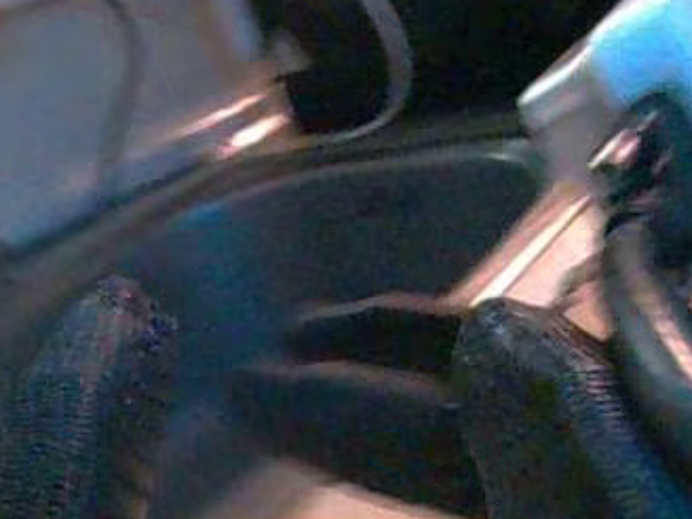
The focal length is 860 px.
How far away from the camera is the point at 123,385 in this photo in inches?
3.16

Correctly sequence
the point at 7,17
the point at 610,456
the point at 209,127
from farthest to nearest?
the point at 209,127 → the point at 7,17 → the point at 610,456

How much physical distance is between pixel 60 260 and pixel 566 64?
54.3 cm

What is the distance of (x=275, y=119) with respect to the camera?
816mm

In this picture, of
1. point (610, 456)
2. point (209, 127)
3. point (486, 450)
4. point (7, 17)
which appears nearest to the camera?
point (610, 456)

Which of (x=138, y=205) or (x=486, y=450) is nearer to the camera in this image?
(x=486, y=450)

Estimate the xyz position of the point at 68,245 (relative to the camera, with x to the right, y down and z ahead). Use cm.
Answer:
(-21.7, -1.0, 64.1)

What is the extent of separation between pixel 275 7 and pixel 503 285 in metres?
0.38

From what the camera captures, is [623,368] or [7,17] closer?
[623,368]

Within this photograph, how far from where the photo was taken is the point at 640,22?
4.83 inches

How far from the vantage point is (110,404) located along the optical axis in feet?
0.25

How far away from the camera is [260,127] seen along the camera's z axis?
803 mm

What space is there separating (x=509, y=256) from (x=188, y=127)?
0.45 m

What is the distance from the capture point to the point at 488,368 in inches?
3.71

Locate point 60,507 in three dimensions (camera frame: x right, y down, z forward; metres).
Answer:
(-0.022, 0.019, 0.063)

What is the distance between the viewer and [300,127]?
0.77 metres

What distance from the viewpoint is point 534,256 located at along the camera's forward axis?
0.38 meters

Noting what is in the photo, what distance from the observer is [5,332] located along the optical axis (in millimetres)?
534

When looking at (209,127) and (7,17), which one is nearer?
(7,17)

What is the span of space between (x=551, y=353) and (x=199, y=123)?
0.72 meters

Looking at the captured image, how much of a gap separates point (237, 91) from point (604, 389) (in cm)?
75.4

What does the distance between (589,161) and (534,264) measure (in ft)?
0.82

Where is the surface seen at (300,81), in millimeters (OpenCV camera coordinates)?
(-41, -153, 737)
